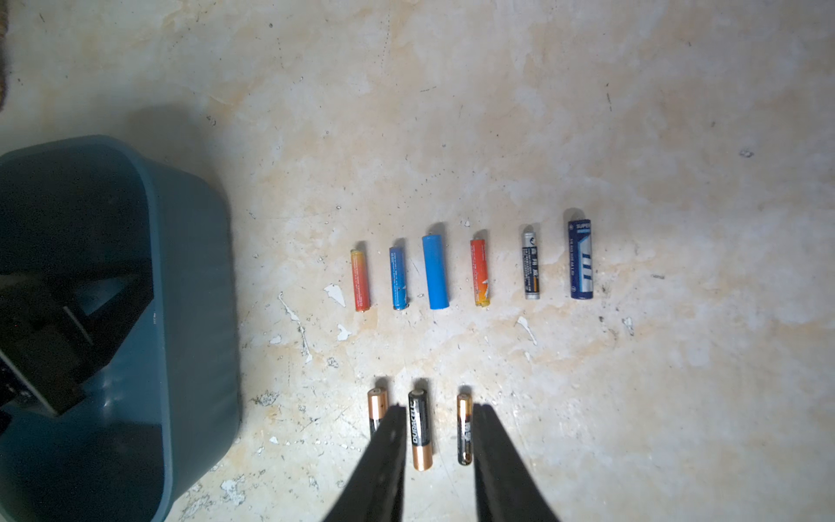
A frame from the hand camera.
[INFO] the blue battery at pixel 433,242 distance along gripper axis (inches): 5
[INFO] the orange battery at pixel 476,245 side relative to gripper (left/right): right
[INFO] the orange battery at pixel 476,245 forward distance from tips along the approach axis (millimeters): 120
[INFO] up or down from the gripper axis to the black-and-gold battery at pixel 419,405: down
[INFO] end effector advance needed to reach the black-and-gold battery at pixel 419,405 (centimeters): 8
